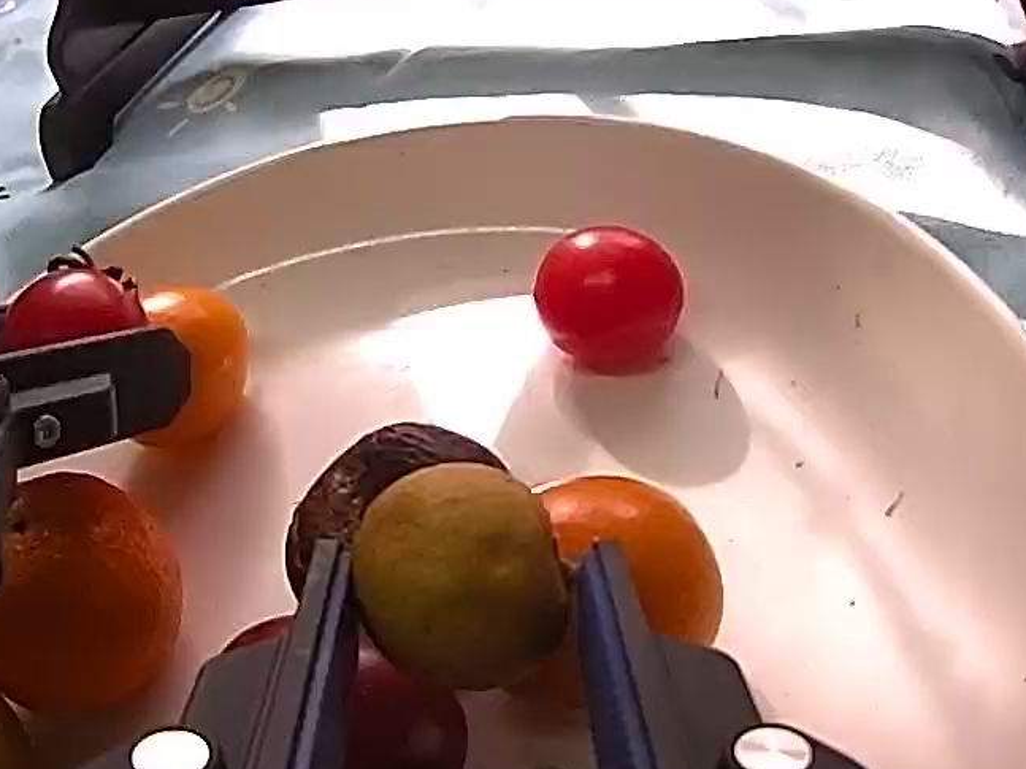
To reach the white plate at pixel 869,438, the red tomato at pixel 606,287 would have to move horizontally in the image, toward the right.
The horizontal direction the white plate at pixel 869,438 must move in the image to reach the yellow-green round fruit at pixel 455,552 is left.
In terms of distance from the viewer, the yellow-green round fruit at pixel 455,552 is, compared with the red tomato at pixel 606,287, closer.
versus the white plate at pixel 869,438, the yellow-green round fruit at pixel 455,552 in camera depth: closer
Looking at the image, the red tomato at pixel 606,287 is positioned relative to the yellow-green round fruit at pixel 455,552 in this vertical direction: up.
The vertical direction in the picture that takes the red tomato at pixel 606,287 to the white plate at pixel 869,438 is down.
